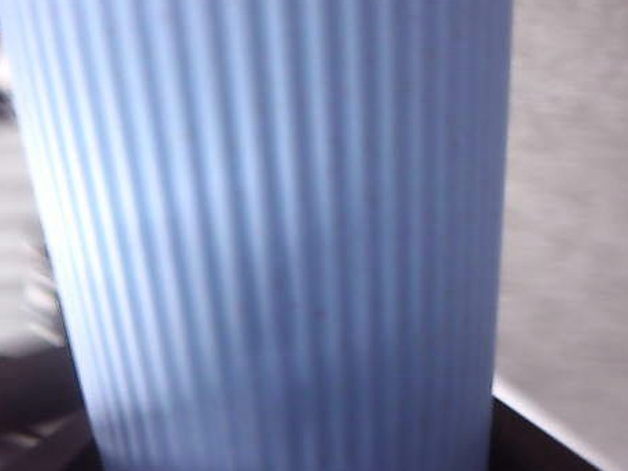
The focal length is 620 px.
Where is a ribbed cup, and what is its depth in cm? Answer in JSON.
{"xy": [269, 257], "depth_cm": 6.8}
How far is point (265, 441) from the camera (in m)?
0.075
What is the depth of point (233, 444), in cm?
7.6
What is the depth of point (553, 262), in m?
0.276
